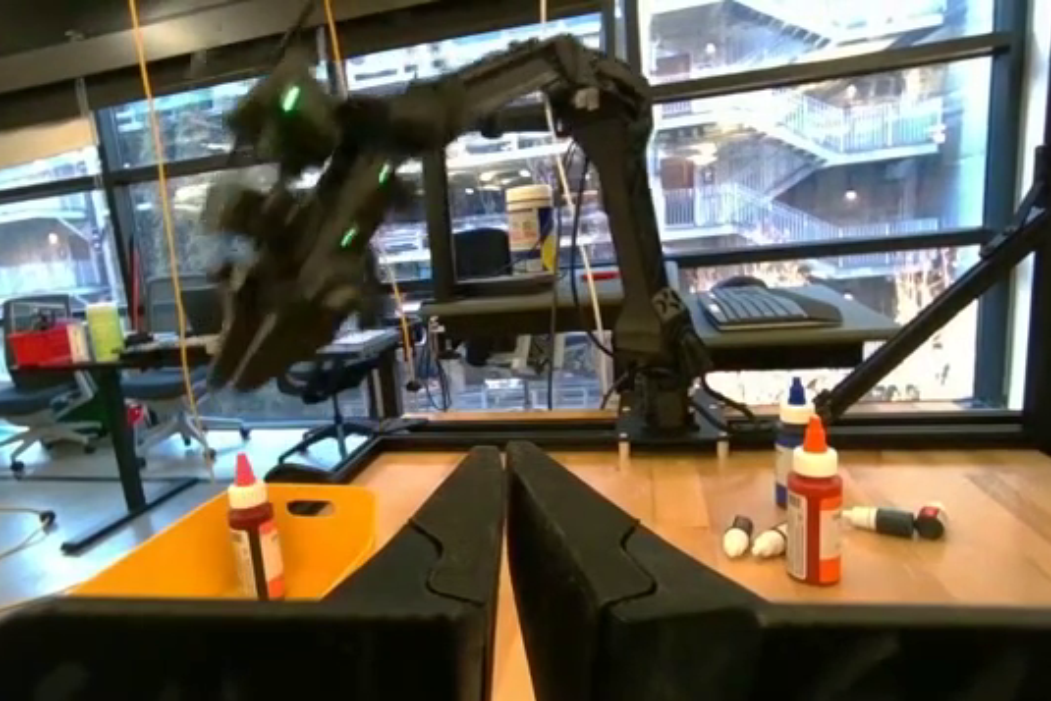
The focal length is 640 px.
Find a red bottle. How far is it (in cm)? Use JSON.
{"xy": [816, 484], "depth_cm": 43.3}
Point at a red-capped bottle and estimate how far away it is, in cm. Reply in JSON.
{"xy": [252, 521], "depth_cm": 48.0}
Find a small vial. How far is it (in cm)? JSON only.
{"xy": [737, 539], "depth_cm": 49.9}
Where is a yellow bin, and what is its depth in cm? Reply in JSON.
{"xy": [177, 568], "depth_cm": 46.1}
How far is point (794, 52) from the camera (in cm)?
285.2
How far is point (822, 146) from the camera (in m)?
2.918
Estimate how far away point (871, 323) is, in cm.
96.3
